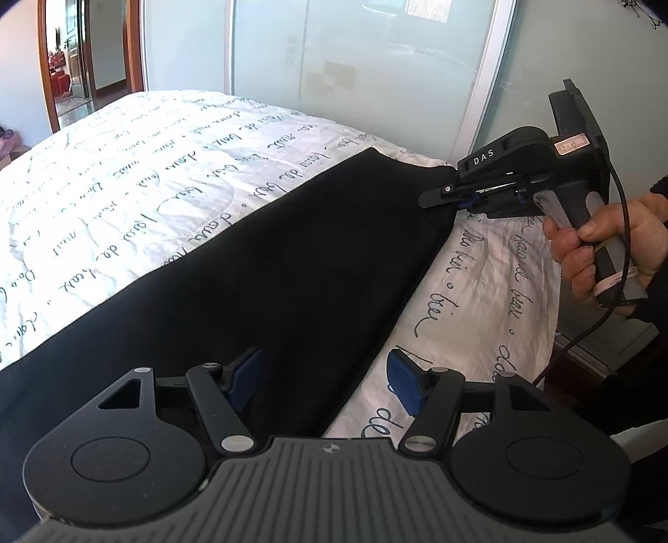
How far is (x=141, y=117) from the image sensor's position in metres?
0.46

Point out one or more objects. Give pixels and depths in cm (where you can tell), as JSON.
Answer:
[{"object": "wood-framed doorway", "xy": [89, 54]}, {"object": "bed", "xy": [125, 176], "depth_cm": 32.3}, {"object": "black pants", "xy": [267, 267], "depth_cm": 23.3}]

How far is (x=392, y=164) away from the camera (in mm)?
343

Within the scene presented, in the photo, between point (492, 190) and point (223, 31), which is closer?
point (492, 190)

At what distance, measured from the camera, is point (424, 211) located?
29.6cm

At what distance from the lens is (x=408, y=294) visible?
0.24 m

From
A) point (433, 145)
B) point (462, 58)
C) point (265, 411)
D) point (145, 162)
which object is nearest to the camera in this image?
point (265, 411)

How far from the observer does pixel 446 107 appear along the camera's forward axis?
54.2 cm

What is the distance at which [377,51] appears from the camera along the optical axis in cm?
54.5

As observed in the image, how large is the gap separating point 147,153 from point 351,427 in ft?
1.41

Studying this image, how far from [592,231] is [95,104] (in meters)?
4.04

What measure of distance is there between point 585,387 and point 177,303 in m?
1.15

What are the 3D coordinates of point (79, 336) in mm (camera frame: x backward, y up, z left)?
(-170, -42, 182)

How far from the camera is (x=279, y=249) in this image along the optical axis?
24.7 centimetres

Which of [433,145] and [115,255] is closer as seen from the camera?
[115,255]

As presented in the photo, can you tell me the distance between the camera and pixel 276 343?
0.631ft

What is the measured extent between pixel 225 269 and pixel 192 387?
0.15m

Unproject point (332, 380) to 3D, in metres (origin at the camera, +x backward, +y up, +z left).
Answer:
(-0.181, -0.061, -0.003)
